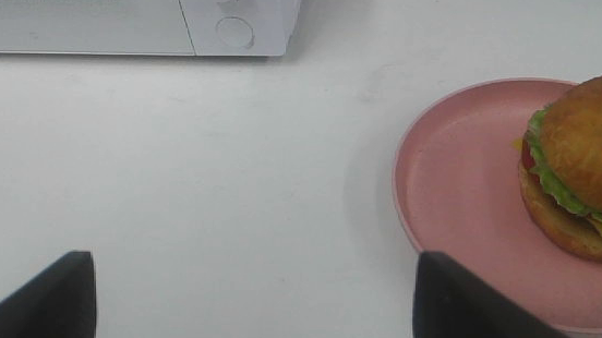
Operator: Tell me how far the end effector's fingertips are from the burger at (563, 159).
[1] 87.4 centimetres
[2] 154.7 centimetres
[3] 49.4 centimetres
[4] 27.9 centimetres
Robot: [4] 27.9 centimetres
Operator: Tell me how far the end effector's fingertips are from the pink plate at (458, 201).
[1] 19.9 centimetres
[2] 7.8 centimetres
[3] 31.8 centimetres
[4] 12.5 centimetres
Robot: [3] 31.8 centimetres
